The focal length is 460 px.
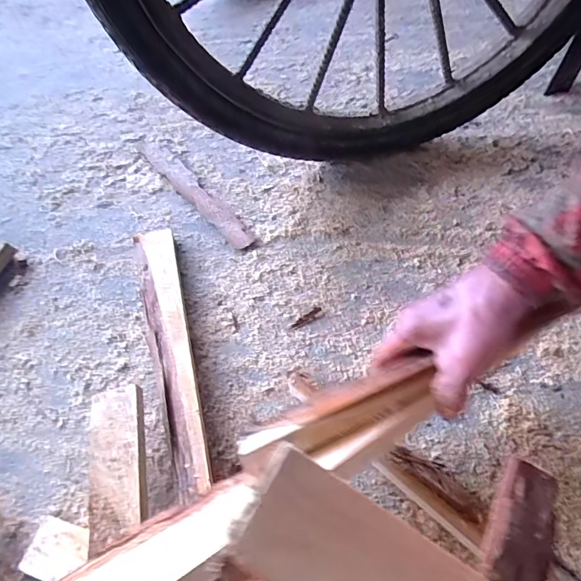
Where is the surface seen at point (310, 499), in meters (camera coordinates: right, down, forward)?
(0.009, 0.091, 0.198)

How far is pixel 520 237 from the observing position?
319 millimetres

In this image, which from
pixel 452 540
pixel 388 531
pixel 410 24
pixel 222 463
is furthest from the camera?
pixel 410 24

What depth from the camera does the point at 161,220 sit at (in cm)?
65.0

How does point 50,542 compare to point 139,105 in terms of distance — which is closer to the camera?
point 50,542

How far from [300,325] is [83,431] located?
0.821ft

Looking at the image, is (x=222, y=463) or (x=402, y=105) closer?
(x=222, y=463)

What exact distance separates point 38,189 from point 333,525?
0.690 m

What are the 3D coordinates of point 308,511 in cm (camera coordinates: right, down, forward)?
(0.8, 9.5, 19.7)

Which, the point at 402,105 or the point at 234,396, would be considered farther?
the point at 402,105

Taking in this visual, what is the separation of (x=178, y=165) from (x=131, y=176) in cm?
7.5

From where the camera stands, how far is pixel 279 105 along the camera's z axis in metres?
0.602

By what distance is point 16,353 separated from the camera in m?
0.525

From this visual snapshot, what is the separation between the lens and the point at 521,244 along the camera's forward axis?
1.042 ft

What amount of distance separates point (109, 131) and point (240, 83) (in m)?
0.317

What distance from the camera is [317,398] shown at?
369 millimetres

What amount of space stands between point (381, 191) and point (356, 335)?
0.824ft

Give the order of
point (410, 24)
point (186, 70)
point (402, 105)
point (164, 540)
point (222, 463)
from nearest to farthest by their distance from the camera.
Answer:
1. point (164, 540)
2. point (222, 463)
3. point (186, 70)
4. point (402, 105)
5. point (410, 24)

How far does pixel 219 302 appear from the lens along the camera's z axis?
1.818ft

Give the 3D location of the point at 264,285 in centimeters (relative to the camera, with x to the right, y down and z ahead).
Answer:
(-3.3, -0.6, 56.7)

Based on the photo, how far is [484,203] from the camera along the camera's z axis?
627mm

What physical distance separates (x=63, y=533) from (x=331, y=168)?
1.823 feet

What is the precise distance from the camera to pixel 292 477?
20.0cm
